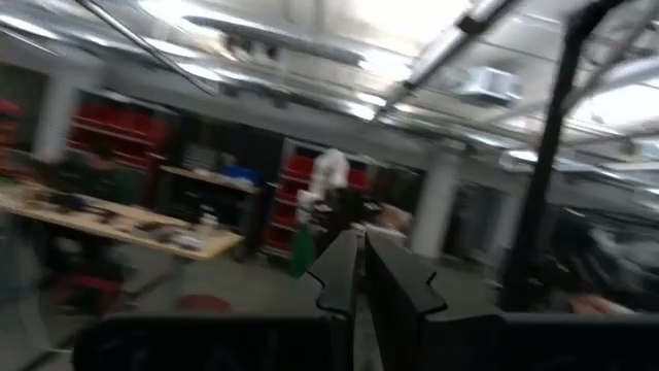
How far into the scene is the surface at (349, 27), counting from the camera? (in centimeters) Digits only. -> 339.0
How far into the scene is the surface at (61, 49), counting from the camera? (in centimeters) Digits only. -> 451.2
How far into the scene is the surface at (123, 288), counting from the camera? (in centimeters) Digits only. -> 271.7
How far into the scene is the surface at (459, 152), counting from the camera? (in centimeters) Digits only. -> 542.3
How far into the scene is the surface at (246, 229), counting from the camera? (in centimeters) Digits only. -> 449.1
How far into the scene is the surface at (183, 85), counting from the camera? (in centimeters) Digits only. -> 477.9
